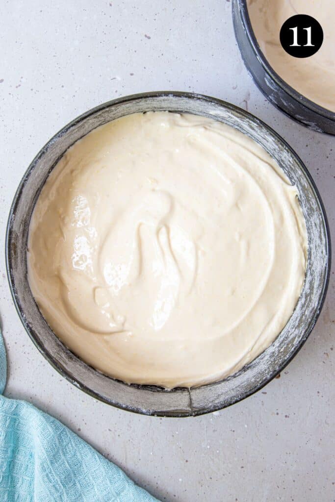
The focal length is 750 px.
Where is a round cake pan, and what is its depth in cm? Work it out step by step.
Pixel: (154, 393)
Endpoints: (79, 117), (249, 393)
Span in pixels = sqrt((249 - 79)^2 + (393 - 117)^2) = 324 px
True span: about 23.0 cm
Distance = focal length * true span / span in pixels = 750 * 23.0 / 324 = 53.2 cm
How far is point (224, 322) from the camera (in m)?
0.537
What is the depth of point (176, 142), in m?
0.540
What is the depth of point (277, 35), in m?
0.576
